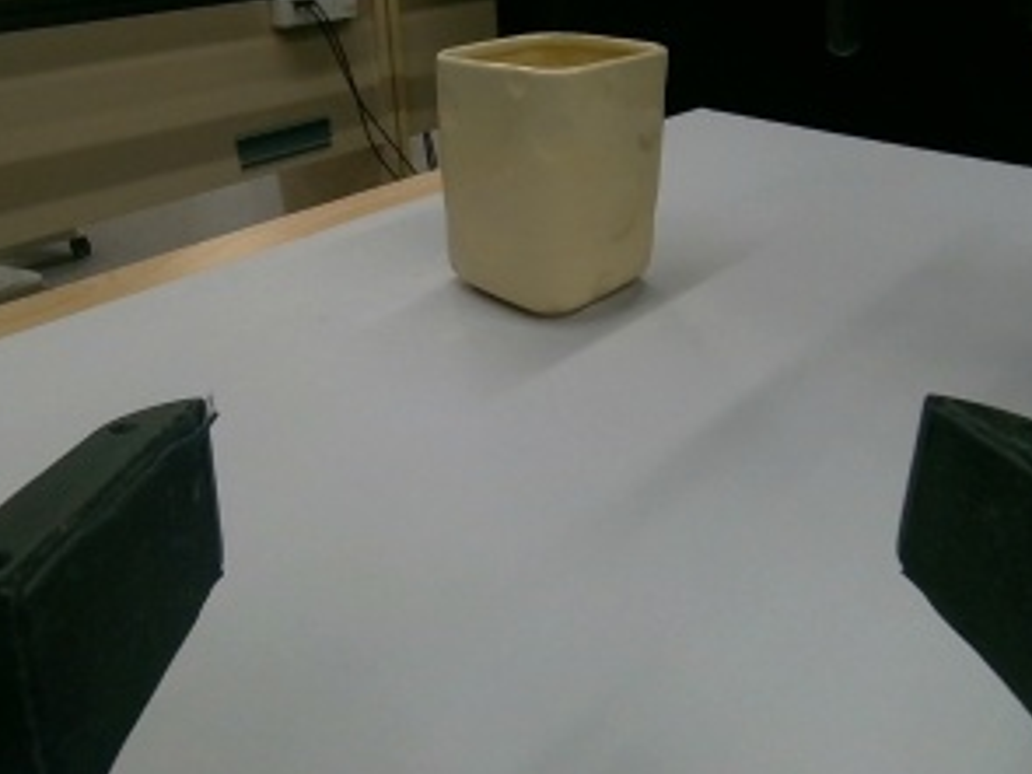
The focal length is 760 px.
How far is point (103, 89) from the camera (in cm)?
127.2
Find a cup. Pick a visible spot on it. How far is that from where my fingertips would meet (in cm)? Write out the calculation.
Where the fingertips would meet: pixel (541, 436), depth ≈ 11.4 cm
Cup: pixel (550, 96), depth ≈ 29.3 cm
Forward = object depth - fingertip depth = 29.3 - 11.4 = 17.9 cm
Right of the fingertips ≈ 1.9 cm
Down from the fingertips ≈ -11.9 cm
Total distance = sqrt(forward^2 + right^2 + down^2) = sqrt(17.9^2 + 1.9^2 + (-11.9)^2) = 21.6 cm
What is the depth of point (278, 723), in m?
0.19
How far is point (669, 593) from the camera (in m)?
0.21
